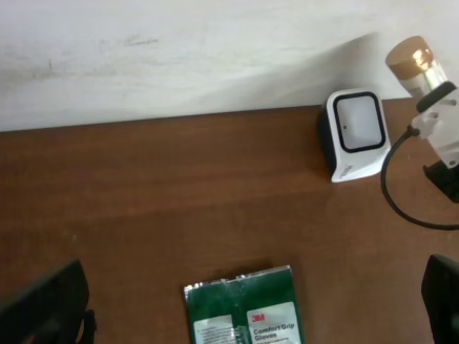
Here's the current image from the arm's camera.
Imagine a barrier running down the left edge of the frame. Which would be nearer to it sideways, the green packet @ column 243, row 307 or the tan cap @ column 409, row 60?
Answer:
The green packet
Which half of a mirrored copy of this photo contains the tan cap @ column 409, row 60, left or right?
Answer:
Left
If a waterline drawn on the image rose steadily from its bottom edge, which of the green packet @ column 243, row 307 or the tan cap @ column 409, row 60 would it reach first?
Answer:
The green packet
